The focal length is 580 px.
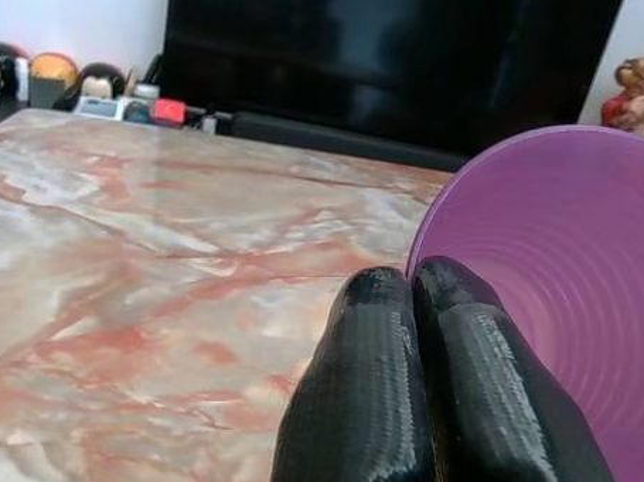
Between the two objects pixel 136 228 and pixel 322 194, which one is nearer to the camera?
pixel 136 228

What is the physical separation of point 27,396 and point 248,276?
0.19 m

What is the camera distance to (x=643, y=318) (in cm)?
13.0

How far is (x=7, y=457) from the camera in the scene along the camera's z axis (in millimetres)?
255

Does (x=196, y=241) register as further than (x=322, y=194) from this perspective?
No

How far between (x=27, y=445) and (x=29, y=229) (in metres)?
0.24

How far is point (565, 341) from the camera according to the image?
14.8 centimetres

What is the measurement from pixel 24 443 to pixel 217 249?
24.1 centimetres

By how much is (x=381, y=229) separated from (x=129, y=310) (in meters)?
0.30

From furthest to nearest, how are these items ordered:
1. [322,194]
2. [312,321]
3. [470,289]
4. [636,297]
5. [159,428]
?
[322,194], [312,321], [159,428], [636,297], [470,289]

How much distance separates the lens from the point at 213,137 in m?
0.82

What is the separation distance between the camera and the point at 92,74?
143.3 centimetres

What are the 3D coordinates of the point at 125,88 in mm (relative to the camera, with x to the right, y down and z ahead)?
(-487, -378, 1437)

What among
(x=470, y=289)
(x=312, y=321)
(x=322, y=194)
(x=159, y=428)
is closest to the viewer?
(x=470, y=289)

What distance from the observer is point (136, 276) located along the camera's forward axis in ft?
1.38

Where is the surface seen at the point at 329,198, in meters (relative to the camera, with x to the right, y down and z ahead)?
(0.008, -0.049, 0.665)

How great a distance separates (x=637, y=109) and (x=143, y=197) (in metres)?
1.42

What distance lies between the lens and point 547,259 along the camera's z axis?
0.14m

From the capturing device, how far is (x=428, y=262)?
9.8 cm

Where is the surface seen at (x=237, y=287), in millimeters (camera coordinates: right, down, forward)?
(-64, 35, 430)

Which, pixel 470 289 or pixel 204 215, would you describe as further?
pixel 204 215

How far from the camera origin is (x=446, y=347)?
6.9 cm

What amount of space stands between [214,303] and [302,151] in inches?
18.69
